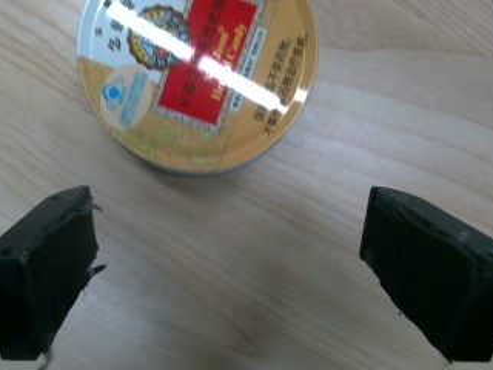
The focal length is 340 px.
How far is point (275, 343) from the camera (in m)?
0.125
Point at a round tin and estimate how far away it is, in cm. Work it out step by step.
Location: (197, 65)
Edge pixels: (85, 87), (310, 87)
Size in the image = 310 − 85 = 225 px
True size ≈ 6.4 cm
Depth = focal length × true size ÷ size in the image = 340 × 6.4 ÷ 225 = 9.7 cm
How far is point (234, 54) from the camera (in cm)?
9.5
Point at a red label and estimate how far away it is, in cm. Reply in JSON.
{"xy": [193, 96], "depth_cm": 9.6}
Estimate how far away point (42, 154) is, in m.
0.121
